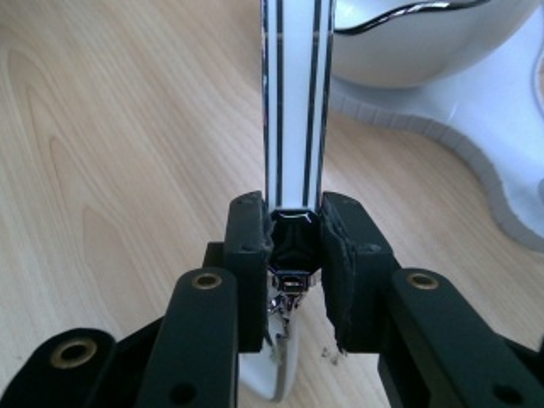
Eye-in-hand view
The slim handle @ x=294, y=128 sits 8.4 centimetres from the camera.
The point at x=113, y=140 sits 23.1 centimetres from the camera.
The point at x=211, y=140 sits 22.7 centimetres from the camera.
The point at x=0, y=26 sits 27.2 centimetres from the camera.
